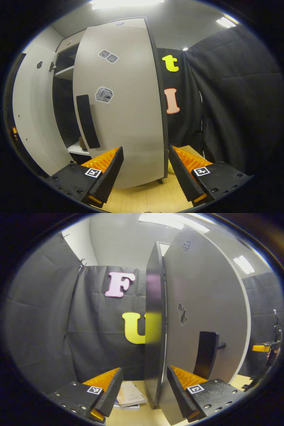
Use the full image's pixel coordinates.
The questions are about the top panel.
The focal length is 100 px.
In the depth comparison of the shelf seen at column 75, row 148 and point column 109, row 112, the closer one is point column 109, row 112.
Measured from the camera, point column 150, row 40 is 277 mm away.
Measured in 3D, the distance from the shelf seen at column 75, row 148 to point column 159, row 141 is 434 mm.
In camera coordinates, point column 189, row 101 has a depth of 1003 mm.
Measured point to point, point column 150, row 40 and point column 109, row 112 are 333 mm apart.
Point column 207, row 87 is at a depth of 783 mm.
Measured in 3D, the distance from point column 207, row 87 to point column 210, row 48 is 491 mm.
